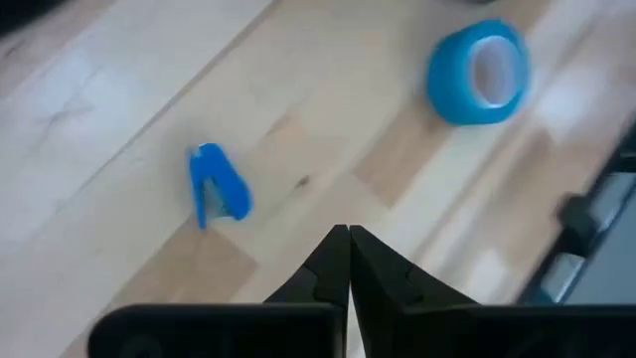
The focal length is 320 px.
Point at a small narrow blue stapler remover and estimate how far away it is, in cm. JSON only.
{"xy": [222, 197], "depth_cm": 15.2}
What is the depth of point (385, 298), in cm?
6.6
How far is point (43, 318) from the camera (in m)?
0.142
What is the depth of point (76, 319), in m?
0.147
